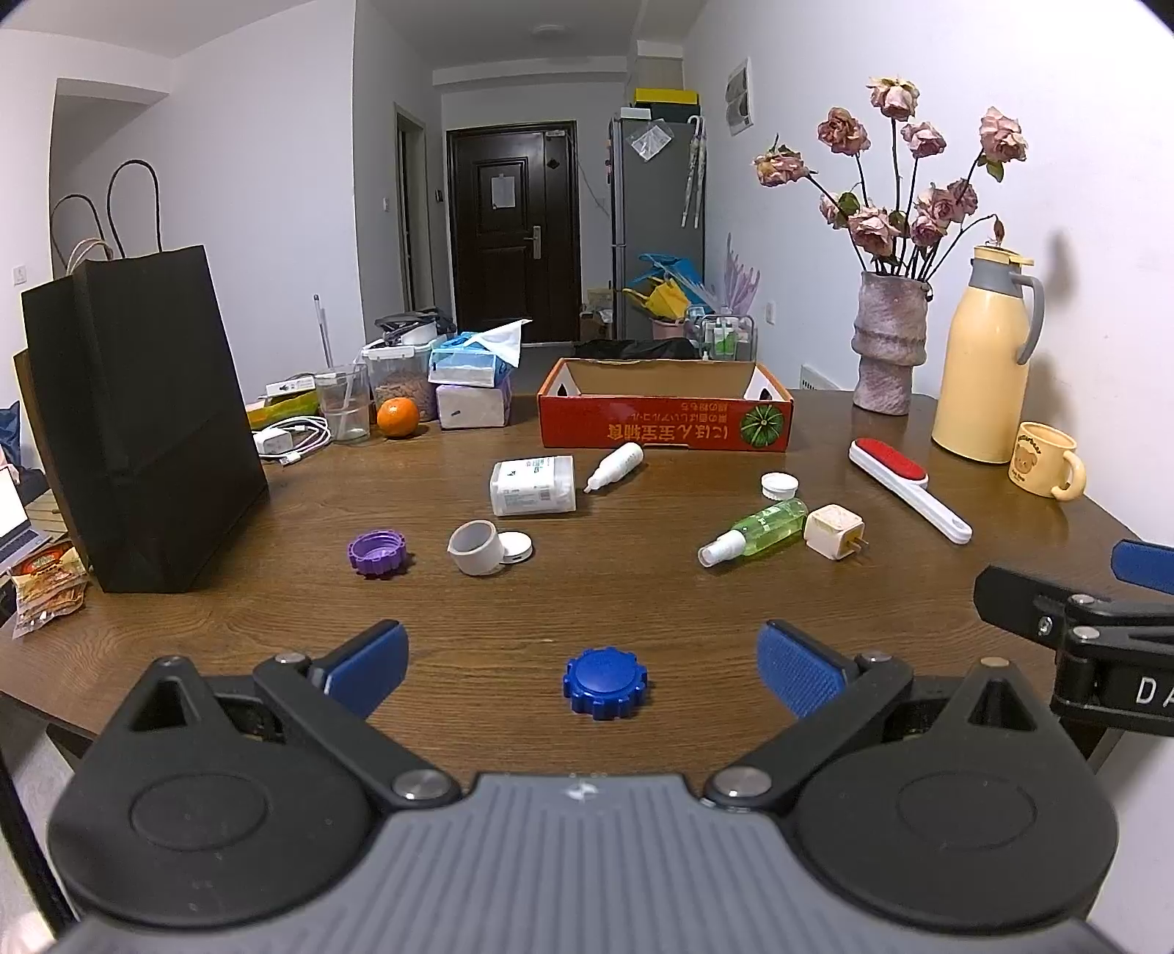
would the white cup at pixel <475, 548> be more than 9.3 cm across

No.

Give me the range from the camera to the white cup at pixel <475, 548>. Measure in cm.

48.0 cm.

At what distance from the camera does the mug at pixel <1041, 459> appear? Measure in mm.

544 mm.

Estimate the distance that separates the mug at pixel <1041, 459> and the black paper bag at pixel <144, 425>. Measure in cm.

103.4 cm.

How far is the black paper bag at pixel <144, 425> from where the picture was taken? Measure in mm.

391 mm.

